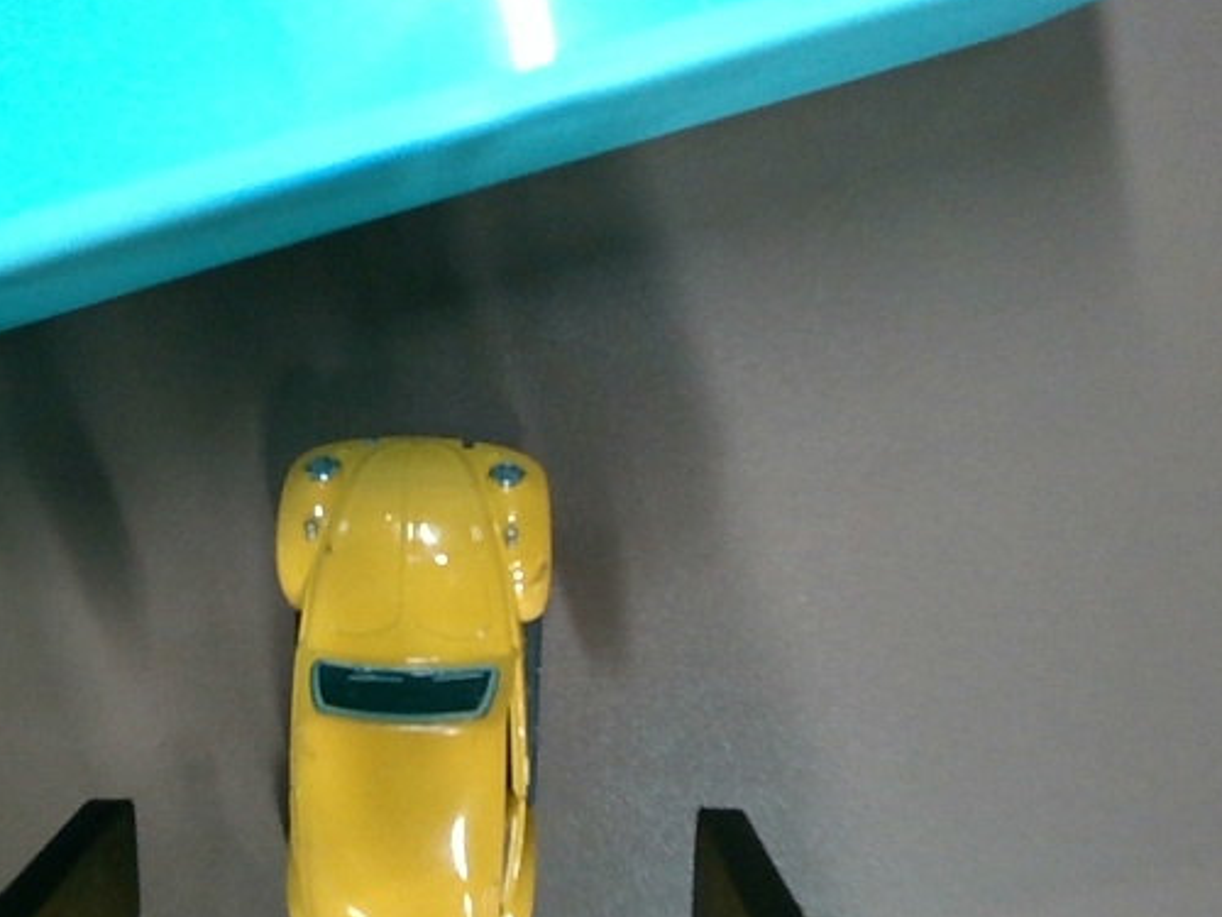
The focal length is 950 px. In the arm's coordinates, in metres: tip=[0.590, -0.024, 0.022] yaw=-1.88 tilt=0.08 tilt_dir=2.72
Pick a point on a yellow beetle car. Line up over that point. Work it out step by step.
Yellow beetle car: pixel (411, 539)
Where the gripper would land: (417, 860)
Gap right in the picture ≈ 0.000 m
Gap up in the picture ≈ 0.057 m
Picture right, in the arm's axes = (cos(yaw), sin(yaw)) = (cos(-1.88), sin(-1.88)) = (-0.304, -0.953)
Picture up, in the arm's axes = (-sin(yaw), cos(yaw)) = (0.953, -0.304)
Move = gap right × picture right + gap up × picture up = 0.000 × (-0.304, -0.953) + 0.057 × (0.953, -0.304) = (0.054, -0.017) m
Target = tip + move = (0.590, -0.024) + (0.054, -0.017) = (0.644, -0.041) m
Distance to move = √(0.054² + (-0.017)²) = 0.057 m
Already lined up (within 0.02 m)? 0.057 ≥ 0.02, so no
